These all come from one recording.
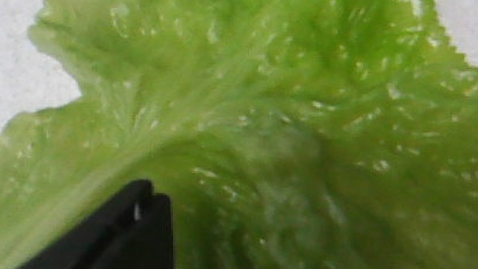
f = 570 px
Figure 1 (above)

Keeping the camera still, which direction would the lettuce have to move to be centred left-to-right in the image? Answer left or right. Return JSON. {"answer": "left"}
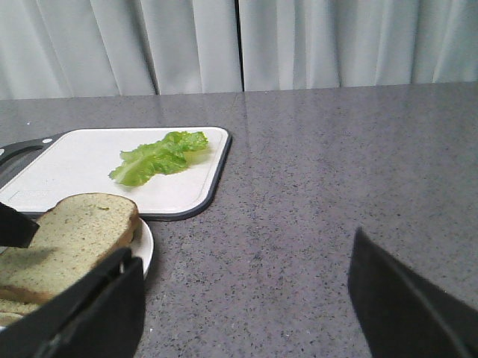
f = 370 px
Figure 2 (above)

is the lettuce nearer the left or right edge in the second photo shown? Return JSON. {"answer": "left"}
